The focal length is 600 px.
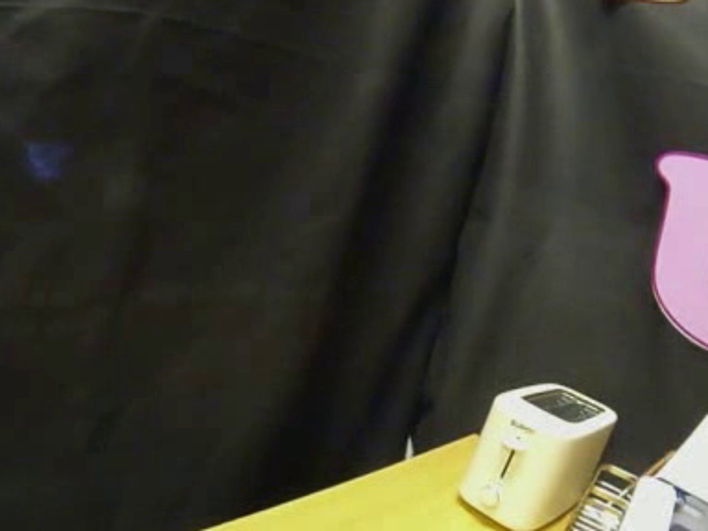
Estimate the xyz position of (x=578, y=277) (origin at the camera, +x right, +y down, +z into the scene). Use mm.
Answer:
(364, 3, 920)

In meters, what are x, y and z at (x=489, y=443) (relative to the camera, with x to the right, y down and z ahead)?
(0.177, 0.243, 0.700)

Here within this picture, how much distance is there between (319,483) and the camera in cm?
95.6

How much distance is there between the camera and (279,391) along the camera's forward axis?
2.541 ft

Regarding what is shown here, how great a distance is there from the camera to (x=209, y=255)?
690 mm

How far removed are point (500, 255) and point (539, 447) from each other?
42.6 centimetres

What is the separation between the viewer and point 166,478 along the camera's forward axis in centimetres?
68.0

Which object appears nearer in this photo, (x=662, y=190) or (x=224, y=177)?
(x=224, y=177)

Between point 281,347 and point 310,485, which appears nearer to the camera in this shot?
point 281,347

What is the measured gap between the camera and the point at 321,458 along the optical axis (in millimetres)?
949

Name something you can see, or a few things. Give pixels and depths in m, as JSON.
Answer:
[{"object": "white toaster", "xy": [539, 452], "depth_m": 0.649}]

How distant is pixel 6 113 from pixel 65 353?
30.3cm

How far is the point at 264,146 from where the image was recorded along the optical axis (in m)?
0.726

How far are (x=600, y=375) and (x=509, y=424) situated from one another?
28.6 centimetres

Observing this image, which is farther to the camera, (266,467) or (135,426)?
(266,467)

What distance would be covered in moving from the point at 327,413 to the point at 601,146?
0.686m

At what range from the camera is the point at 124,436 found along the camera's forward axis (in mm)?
633

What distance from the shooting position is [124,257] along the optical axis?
61.5cm
